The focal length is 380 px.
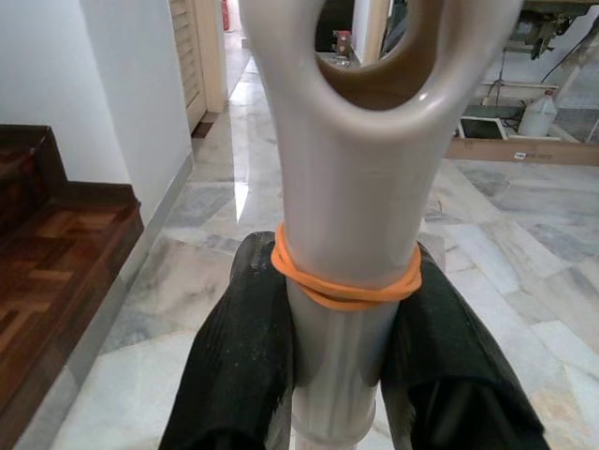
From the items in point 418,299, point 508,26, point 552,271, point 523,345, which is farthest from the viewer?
point 552,271

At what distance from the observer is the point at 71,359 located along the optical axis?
0.843 m

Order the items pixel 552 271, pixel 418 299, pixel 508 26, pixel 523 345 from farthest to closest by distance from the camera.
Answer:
pixel 552 271
pixel 523 345
pixel 418 299
pixel 508 26

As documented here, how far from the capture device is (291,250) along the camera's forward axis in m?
0.060

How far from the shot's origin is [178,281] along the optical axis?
3.759 ft

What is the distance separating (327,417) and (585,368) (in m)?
1.173

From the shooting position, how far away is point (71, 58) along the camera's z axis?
0.909 meters

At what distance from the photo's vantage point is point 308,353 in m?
0.070

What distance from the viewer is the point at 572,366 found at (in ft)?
3.161

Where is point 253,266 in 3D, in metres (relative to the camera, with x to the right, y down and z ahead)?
(-0.010, 0.009, 0.076)

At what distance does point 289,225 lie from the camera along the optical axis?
2.31 inches

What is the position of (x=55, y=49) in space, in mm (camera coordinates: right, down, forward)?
(-582, -409, 897)

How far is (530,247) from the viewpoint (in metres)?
1.346

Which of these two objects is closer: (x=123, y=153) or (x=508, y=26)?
(x=508, y=26)

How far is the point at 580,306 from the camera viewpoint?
113.3cm

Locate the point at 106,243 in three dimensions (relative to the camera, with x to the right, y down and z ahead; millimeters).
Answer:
(-512, 53, 993)

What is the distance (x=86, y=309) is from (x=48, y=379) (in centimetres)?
16.6

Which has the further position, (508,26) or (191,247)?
(191,247)

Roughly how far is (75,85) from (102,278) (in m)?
0.486

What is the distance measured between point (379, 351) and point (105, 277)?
3.418 ft

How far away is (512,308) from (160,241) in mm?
1128

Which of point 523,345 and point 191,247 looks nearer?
point 523,345

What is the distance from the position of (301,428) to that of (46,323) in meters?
0.897
